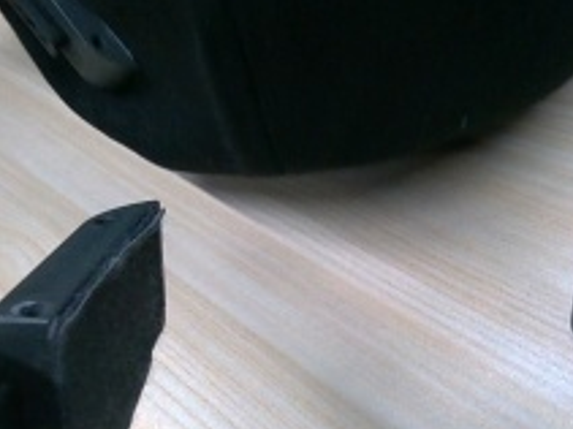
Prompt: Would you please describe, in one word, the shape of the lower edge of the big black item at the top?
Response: Curved

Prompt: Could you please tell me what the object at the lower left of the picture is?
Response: It is a black gripper finger.

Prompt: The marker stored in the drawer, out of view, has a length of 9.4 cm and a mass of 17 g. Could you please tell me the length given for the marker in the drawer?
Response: 9.4 cm

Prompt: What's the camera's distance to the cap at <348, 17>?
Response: 126 mm

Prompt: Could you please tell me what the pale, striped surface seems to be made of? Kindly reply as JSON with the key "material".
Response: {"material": "wood"}

